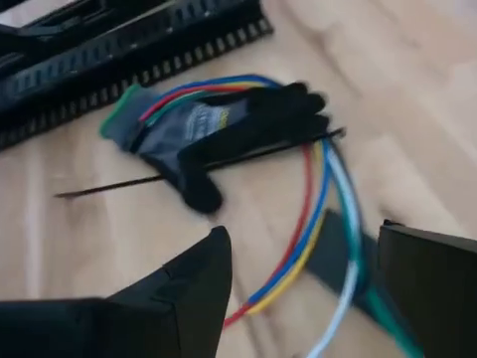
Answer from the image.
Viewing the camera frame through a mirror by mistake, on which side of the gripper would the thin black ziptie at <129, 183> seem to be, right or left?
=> right
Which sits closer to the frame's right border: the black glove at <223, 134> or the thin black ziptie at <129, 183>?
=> the black glove
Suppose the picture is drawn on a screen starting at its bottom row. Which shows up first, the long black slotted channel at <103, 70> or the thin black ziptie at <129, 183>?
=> the thin black ziptie
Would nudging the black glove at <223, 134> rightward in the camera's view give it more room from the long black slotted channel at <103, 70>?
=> yes
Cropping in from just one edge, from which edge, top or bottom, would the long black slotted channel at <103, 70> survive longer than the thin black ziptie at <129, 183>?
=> bottom
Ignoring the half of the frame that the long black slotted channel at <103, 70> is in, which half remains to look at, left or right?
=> right
